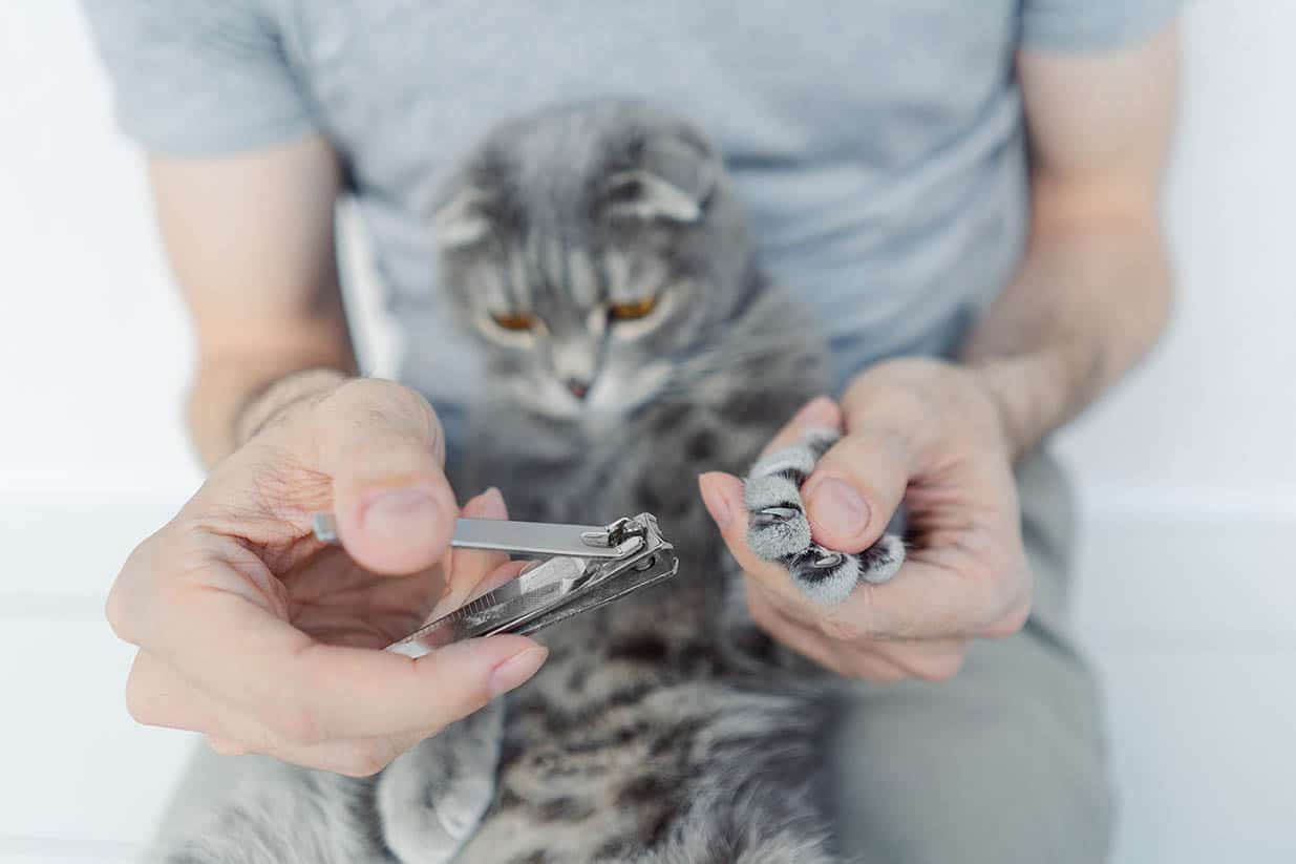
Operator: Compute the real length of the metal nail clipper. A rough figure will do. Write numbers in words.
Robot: Eight centimetres
